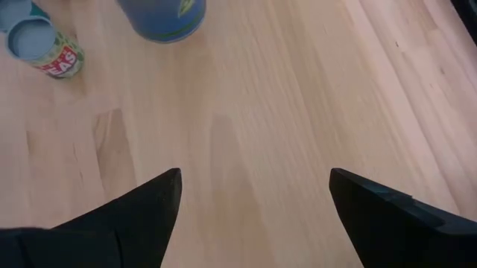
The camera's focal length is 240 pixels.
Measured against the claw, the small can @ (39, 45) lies left.
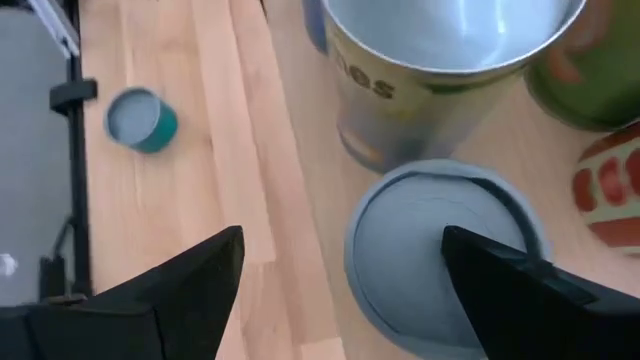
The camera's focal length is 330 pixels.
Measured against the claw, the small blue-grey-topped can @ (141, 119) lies left.
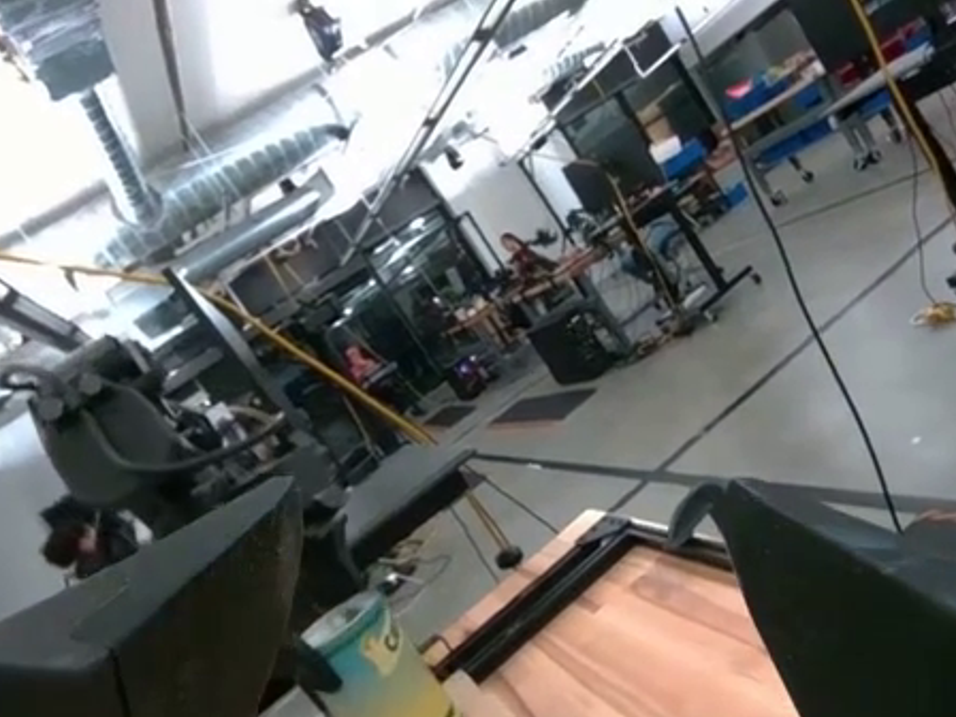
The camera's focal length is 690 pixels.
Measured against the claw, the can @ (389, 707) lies left.
